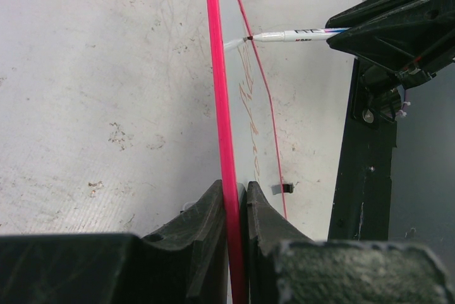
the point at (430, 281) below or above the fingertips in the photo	below
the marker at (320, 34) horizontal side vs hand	right
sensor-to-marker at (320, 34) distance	252 millimeters
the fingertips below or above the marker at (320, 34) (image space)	below
